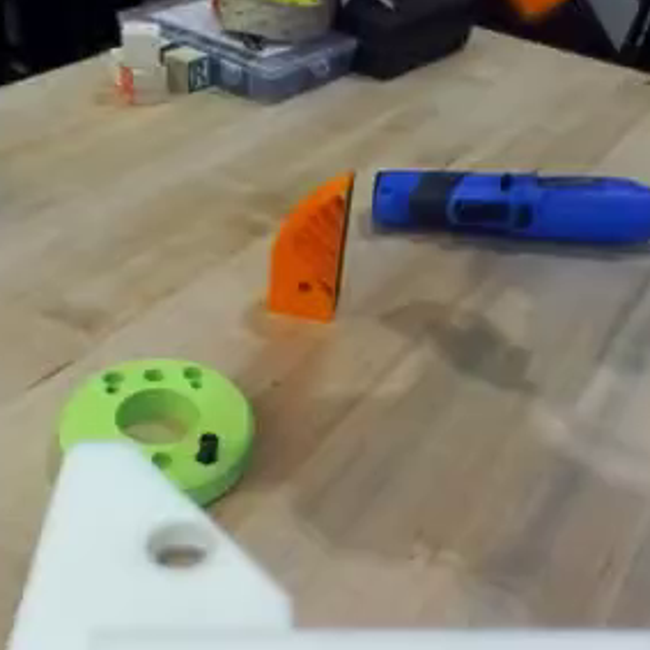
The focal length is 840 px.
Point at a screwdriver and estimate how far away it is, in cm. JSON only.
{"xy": [522, 210], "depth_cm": 55.1}
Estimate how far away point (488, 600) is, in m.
0.34
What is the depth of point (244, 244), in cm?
54.5
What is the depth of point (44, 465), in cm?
38.0
